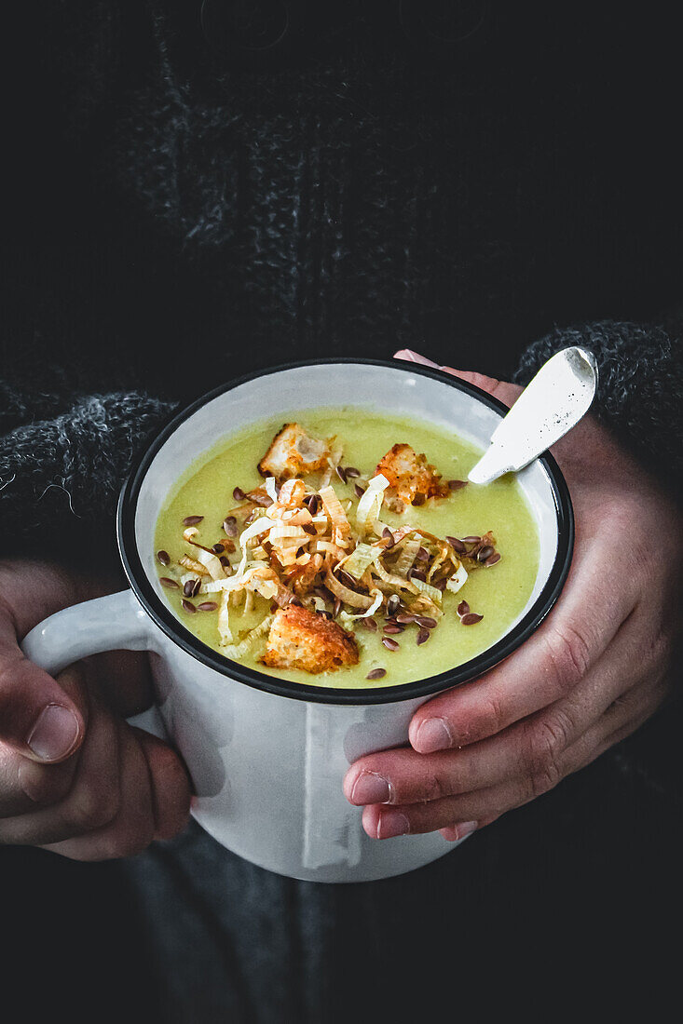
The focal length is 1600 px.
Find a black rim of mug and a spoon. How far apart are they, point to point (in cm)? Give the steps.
Black rim of mug: at (311, 690), depth ≈ 33.4 cm
Spoon: at (540, 413), depth ≈ 38.8 cm
Difference in the image plane ≈ 8.2 cm
Depth difference = 38.8 - 33.4 = 5.4 cm
Straight-line distance = sqrt(difference in the image plane^2 + depth difference^2) = sqrt(8.2^2 + 5.4^2) = 9.8 cm
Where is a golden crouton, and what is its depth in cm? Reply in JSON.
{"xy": [307, 642], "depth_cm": 35.4}
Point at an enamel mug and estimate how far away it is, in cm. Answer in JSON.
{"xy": [268, 716], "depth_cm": 34.7}
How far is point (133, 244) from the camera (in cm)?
49.4
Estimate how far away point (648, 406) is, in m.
0.45
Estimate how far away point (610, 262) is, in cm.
48.6
